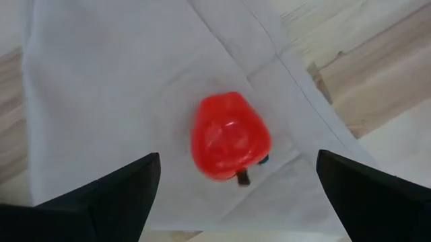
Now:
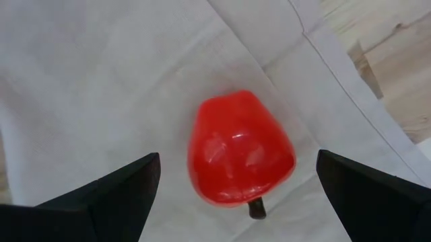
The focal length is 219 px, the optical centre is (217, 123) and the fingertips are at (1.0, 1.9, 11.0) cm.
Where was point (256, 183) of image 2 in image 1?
[243, 157]
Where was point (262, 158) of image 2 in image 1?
[247, 140]
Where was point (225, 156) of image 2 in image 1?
[220, 138]
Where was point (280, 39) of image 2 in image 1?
[259, 57]
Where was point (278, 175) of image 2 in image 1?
[258, 152]
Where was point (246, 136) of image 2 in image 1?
[236, 124]
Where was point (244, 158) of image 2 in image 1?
[235, 139]
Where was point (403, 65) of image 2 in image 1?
[344, 80]
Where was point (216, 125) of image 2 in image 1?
[214, 116]
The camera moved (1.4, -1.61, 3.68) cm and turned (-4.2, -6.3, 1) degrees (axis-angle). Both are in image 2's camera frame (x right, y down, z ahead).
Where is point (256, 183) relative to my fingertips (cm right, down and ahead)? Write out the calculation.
In image 1: (243, 157)
Lens distortion: small
Without the rotation = (243, 157) rotated by (4.2, 6.3, -1) degrees = (268, 141)
Parallax in y = 141 - 183 = -42 px
Pixels from centre = 141 - 123 = 18 px
Depth = (focal length · move down - pixels from centre · move ahead) / parallax = (219 · (-1.61) - 18 · 3.68) / (-42) = (-352.59 - 66.24) / (-42) = -418.83 / (-42) = 10.0 cm
Right of the camera = (x - centre x) · depth / focal length = (256 - 217) · 10.0 / 219 = 1.8 cm
Down from the camera = (y - centre y) · depth / focal length = (183 - 123) · 10.0 / 219 = 2.7 cm
Offset = (right, down, depth) - fingertips = (1.8, 2.7, 10.0) - (1.0, 1.9, 11.0) = (0.8, 0.8, -1.0) cm
Between the fingers? yes
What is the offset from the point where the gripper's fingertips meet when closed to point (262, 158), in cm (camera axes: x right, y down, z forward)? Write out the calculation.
In image 1: (247, 140)
Lens distortion: small
Without the rotation = (247, 140) rotated by (4.2, 6.3, -1) degrees = (272, 123)
Parallax in y = 123 - 158 = -35 px
Pixels from centre = 123 - 123 = 0 px
Depth = (focal length · move down - pixels from centre · move ahead) / parallax = (219 · (-1.61) - 0 · 3.68) / (-35) = (-352.59 - 0) / (-35) = -352.59 / (-35) = 10.1 cm
Right of the camera = (x - centre x) · depth / focal length = (262 - 217) · 10.1 / 219 = 2.1 cm
Down from the camera = (y - centre y) · depth / focal length = (158 - 123) · 10.1 / 219 = 1.6 cm
Offset = (right, down, depth) - fingertips = (2.1, 1.6, 10.1) - (1.0, 1.9, 11.0) = (1.1, -0.3, -0.9) cm
Between the fingers? yes
